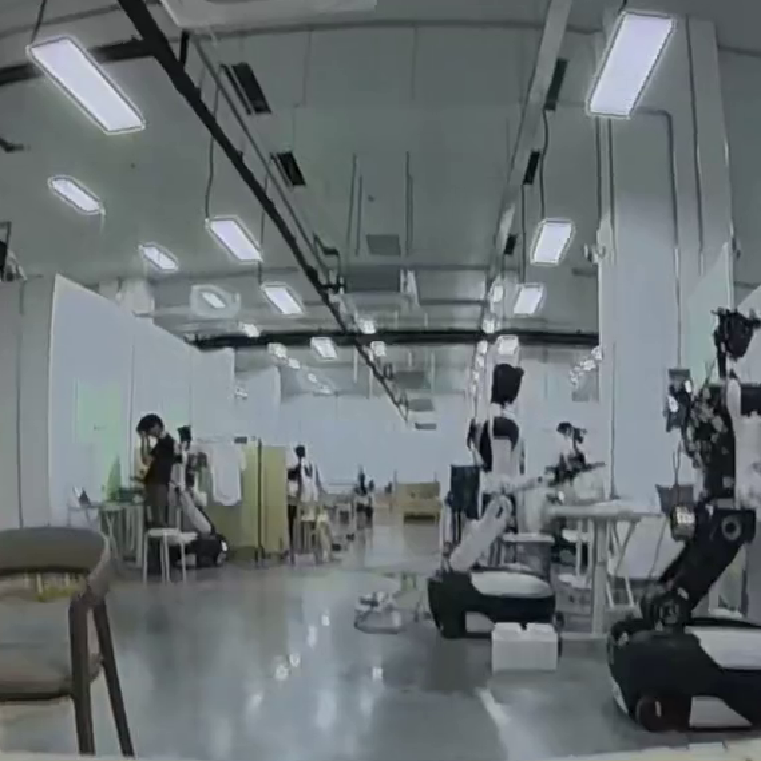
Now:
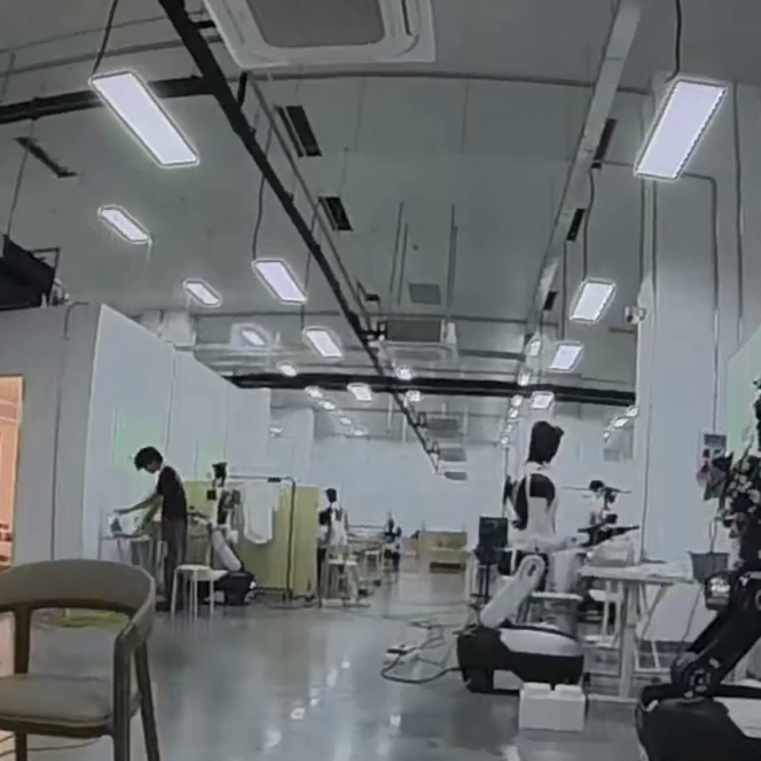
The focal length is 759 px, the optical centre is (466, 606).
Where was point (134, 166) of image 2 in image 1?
[81, 135]
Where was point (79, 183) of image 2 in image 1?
[26, 157]
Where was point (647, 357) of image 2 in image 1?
[609, 296]
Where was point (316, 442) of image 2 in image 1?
[282, 400]
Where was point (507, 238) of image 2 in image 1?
[463, 185]
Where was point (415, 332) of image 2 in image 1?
[375, 283]
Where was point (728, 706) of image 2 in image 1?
[699, 637]
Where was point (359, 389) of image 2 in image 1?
[322, 345]
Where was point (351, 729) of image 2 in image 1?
[332, 684]
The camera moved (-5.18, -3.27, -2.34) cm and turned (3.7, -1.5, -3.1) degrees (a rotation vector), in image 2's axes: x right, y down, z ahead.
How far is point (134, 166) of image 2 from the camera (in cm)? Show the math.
Same point in image 1: (81, 135)
Lens distortion: too large to triangulate
Depth by eye ≈ 634.8 cm
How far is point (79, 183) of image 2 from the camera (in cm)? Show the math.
Same point in image 1: (26, 157)
Lens distortion: too large to triangulate
Depth by eye ≈ 664.4 cm
